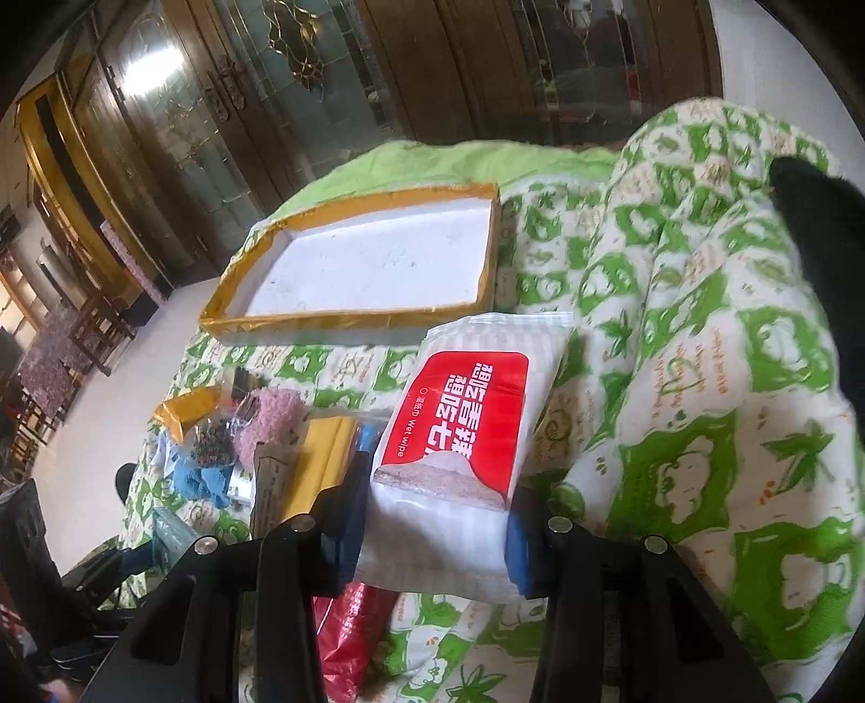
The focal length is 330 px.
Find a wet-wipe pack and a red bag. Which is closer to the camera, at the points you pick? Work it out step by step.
Wet-wipe pack: at (452, 450), depth: about 10.0 cm
Red bag: at (352, 621), depth: about 12.2 cm
Depths: 10.0 < 12.2
Answer: wet-wipe pack
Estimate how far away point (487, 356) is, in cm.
13.0
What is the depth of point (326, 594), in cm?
6.4
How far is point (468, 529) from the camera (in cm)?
8.7
